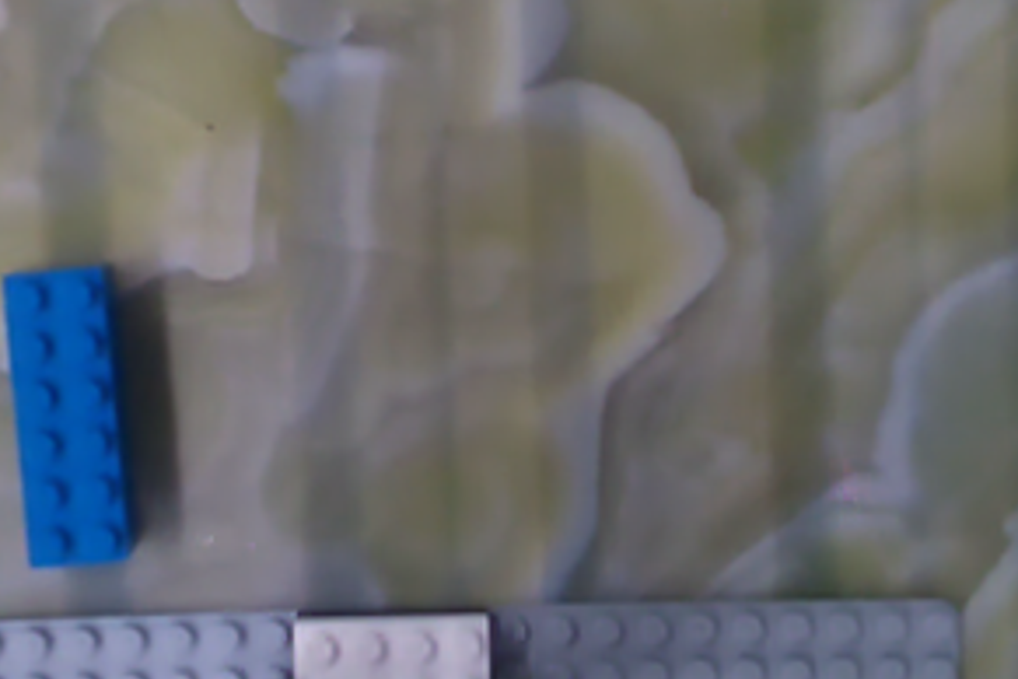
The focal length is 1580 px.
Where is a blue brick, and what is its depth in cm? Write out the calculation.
Location: (54, 302)
Opposite edges: (54, 270), (83, 563)
Size in pixels = √((83 - 54)² + (563 - 270)²) = 294 px
True size ≈ 4.8 cm
Distance from the camera = focal length × true size / size in pixels = 1580 × 4.8 / 294 = 25.8 cm
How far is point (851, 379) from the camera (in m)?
0.27
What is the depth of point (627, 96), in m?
0.26
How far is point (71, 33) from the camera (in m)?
0.26
